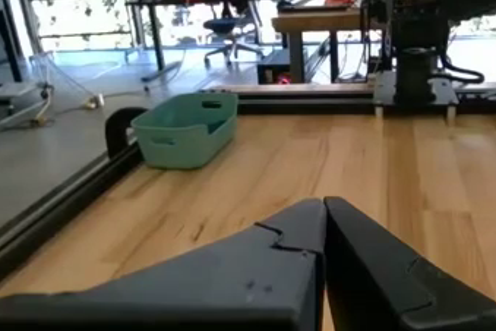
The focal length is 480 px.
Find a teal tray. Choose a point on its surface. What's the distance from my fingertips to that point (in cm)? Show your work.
Where the fingertips would meet: at (321, 219), depth: about 11.0 cm
Teal tray: at (192, 129), depth: about 57.9 cm
Forward = object depth - fingertip depth = 57.9 - 11.0 = 46.9 cm
Right of the fingertips: about -11.3 cm
Down from the fingertips: about -2.8 cm
Total distance = sqrt(forward^2 + right^2 + down^2) = sqrt(46.9^2 + (-11.3)^2 + (-2.8)^2) = 48.3 cm
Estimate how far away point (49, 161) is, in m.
3.048
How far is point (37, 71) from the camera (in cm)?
470.1
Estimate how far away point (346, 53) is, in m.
3.416
